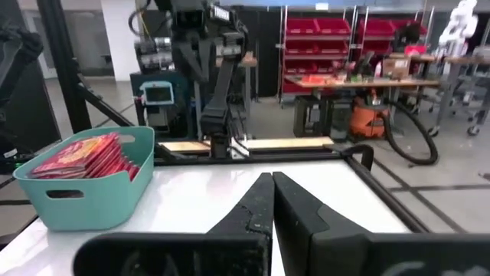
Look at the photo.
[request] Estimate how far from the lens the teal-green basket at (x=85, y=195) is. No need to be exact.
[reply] 0.41 m
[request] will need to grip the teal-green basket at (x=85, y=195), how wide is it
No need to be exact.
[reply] 0.26 m
